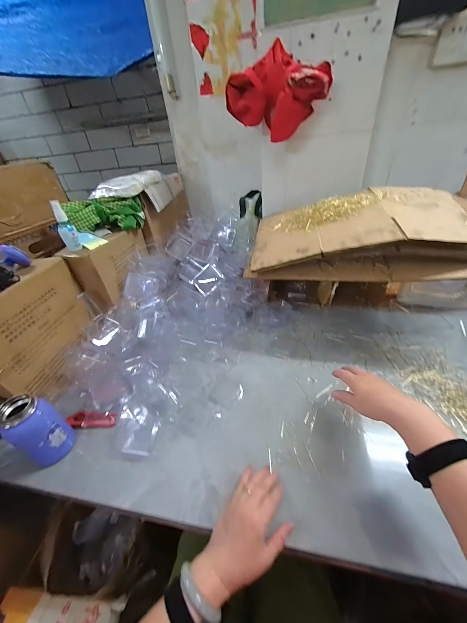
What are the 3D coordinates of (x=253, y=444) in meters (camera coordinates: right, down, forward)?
(0.038, 0.256, 0.457)

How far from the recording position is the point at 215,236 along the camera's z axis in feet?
2.844

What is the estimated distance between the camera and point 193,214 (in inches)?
44.92

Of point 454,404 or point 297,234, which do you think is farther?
point 297,234

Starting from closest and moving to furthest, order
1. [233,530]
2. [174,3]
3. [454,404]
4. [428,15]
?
[233,530]
[454,404]
[428,15]
[174,3]

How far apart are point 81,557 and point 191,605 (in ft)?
1.957

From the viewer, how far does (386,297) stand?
75.3 centimetres

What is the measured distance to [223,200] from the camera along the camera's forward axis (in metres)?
1.091

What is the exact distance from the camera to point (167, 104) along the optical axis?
0.897m

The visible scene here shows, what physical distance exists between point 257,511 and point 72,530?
568 mm

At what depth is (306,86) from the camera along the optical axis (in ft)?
1.977

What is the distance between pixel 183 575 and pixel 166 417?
250 millimetres

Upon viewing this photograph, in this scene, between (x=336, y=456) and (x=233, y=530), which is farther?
(x=336, y=456)

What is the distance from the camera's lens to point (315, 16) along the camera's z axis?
0.634 metres

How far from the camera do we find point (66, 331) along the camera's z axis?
24.08 inches

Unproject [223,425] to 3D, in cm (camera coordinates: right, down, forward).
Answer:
(-2.1, 23.7, 49.2)

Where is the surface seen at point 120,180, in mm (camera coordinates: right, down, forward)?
(-348, -403, 731)

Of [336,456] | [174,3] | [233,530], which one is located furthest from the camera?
[174,3]

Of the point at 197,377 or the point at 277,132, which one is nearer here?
the point at 197,377

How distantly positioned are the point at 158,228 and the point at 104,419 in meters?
0.632

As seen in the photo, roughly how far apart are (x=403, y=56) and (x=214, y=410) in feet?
3.744

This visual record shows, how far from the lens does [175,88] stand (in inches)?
33.86

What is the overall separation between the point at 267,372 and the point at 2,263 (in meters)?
0.654
